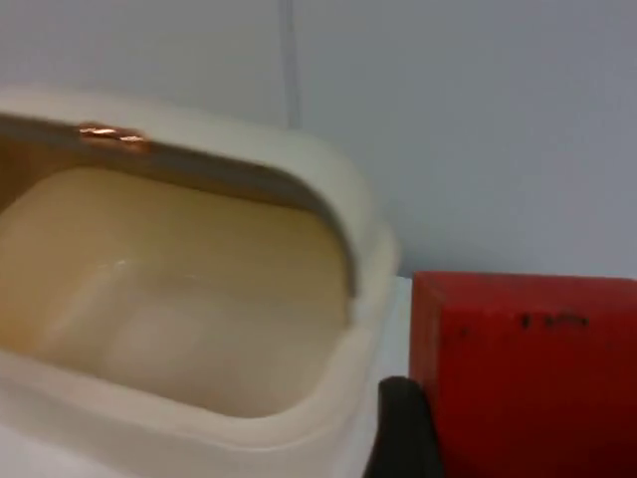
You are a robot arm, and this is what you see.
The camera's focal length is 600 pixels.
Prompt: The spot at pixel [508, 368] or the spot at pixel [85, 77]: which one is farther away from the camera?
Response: spot at pixel [85, 77]

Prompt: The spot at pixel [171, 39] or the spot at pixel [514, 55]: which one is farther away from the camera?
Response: spot at pixel [171, 39]

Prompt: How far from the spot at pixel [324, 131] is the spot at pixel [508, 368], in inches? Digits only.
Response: 21.1

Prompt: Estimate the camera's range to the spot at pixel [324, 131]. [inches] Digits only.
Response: 24.3

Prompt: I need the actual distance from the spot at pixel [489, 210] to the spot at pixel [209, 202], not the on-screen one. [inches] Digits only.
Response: 10.9

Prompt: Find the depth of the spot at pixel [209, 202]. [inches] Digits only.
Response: 22.3

